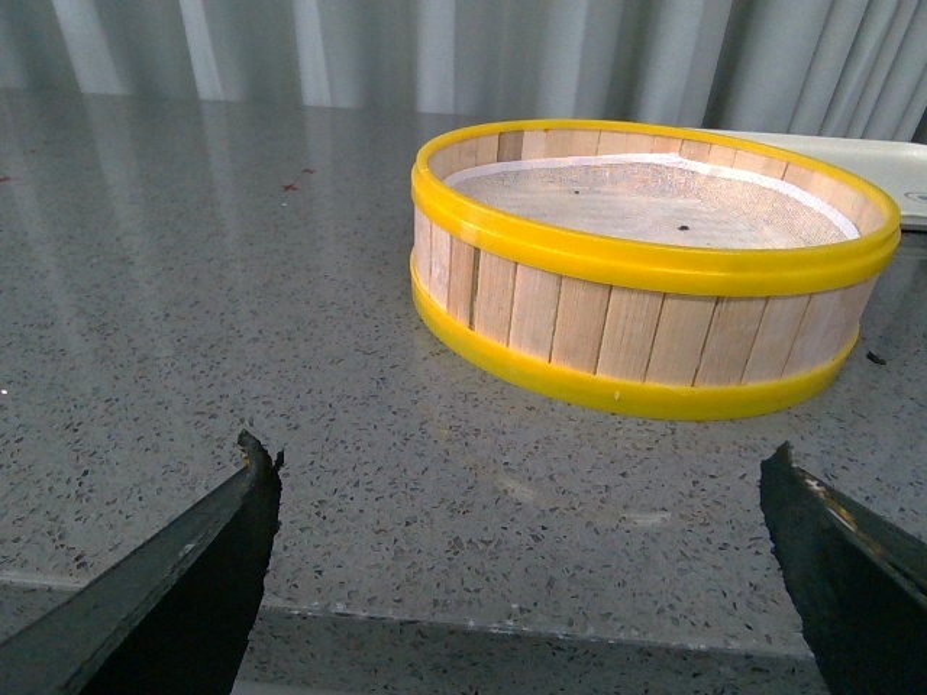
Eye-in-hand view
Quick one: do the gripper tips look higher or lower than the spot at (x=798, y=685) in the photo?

Higher.

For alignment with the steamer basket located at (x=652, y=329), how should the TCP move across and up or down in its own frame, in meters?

0.057 meters to the right; 0.023 meters down.

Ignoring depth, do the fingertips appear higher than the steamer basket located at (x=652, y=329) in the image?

No.

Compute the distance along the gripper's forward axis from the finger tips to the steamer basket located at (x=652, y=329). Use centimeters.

10.0 centimeters.

